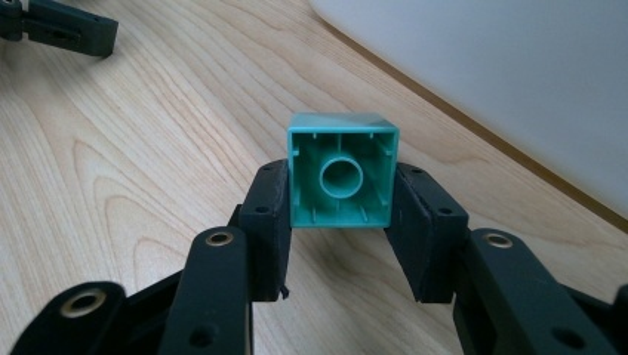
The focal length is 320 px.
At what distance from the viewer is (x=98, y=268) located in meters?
0.132

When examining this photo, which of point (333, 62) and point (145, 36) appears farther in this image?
point (145, 36)

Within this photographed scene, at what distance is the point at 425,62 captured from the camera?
135mm

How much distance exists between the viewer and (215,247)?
6.7cm

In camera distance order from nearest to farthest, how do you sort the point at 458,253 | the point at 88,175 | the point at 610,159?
1. the point at 458,253
2. the point at 610,159
3. the point at 88,175

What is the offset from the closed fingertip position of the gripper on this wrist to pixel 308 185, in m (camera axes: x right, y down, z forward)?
(-0.010, -0.004, -0.009)

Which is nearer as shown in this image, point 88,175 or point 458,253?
point 458,253

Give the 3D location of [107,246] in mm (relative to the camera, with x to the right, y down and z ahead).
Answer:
(-88, 30, 137)

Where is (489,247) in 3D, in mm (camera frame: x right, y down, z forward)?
(36, 15, 66)

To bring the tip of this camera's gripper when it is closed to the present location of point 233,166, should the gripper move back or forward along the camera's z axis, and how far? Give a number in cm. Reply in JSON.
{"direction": "forward", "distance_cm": 3.7}

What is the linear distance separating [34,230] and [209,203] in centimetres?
8.2

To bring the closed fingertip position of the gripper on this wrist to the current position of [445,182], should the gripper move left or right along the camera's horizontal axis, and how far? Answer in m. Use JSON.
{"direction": "right", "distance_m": 0.046}

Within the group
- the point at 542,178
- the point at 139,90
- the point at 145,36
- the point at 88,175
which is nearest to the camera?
the point at 542,178

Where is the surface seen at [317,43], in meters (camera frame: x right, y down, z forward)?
(0.003, -0.077, 0.184)

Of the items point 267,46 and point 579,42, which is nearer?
point 579,42

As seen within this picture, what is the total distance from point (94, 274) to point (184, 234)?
39mm

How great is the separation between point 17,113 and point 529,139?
261 mm

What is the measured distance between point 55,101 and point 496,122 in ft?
0.758

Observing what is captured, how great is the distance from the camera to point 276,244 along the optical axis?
0.242 ft

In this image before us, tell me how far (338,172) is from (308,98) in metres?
0.073

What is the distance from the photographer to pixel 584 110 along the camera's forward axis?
0.311 feet

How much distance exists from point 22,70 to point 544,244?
0.977 ft

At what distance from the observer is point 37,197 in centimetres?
15.4

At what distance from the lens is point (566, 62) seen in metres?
0.090

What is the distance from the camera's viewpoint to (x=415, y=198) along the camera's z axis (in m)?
0.079

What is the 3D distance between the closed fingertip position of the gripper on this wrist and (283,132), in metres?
0.056

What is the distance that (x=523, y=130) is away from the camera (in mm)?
117
